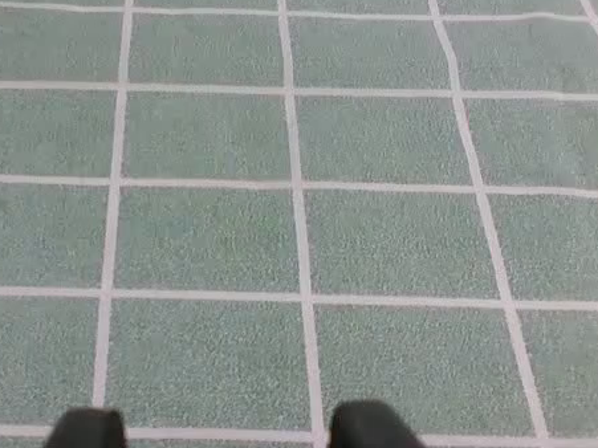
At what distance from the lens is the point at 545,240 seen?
0.315 m

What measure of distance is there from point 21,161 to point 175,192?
0.142ft

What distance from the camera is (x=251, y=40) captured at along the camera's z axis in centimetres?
36.7

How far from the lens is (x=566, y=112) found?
1.163 ft

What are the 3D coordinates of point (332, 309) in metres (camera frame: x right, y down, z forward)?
(0.008, 0.020, 0.291)

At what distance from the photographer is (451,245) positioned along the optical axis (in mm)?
311

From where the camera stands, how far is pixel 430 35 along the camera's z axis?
1.235ft

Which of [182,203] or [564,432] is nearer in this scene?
[564,432]

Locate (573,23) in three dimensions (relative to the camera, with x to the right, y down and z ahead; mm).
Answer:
(85, -63, 387)

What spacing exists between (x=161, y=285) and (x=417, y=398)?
0.066m

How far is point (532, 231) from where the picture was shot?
31.7 centimetres

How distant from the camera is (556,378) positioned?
28.3cm

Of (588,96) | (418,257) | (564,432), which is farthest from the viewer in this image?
(588,96)

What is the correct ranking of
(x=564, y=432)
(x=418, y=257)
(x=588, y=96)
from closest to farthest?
(x=564, y=432)
(x=418, y=257)
(x=588, y=96)

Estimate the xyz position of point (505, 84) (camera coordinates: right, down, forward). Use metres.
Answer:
(0.060, -0.041, 0.361)

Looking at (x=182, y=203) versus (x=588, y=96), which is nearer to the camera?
(x=182, y=203)

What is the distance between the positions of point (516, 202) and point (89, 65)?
0.422 ft

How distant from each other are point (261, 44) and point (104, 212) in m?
0.087

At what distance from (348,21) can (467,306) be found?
0.119 metres

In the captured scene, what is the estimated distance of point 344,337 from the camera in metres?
0.285

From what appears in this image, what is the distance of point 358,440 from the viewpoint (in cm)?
10.6

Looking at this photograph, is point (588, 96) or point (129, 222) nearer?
point (129, 222)

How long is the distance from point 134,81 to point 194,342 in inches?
3.93
